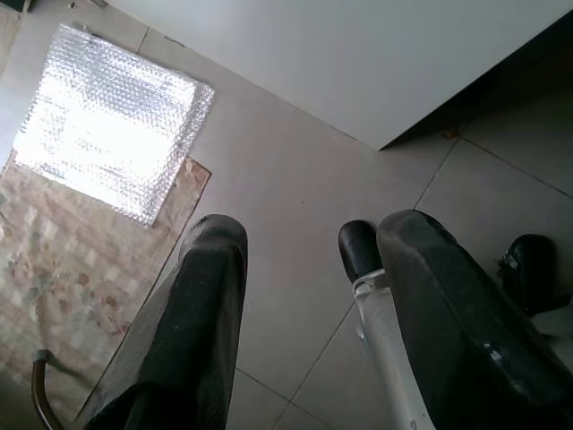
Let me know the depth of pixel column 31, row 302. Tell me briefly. Estimated at 77.8 centimeters.
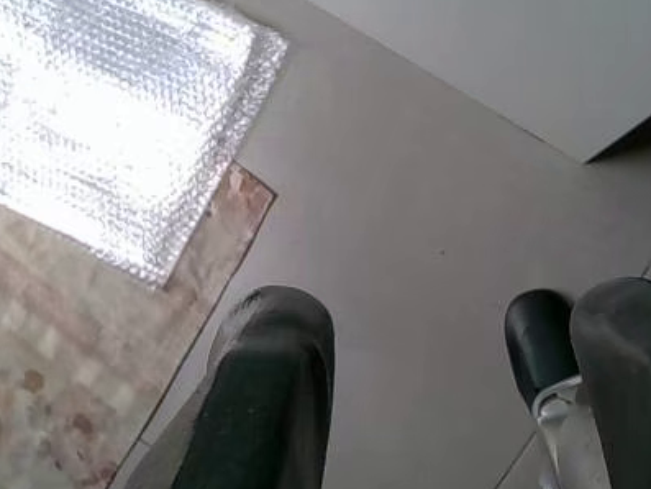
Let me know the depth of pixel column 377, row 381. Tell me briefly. Estimated at 68.5 centimeters.
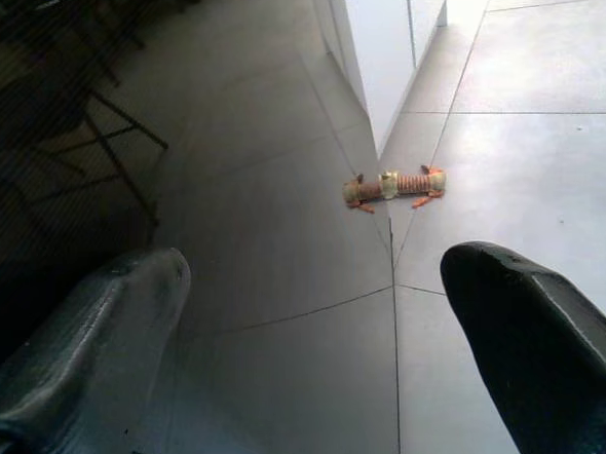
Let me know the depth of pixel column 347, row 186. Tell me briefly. Estimated at 113.8 centimeters.
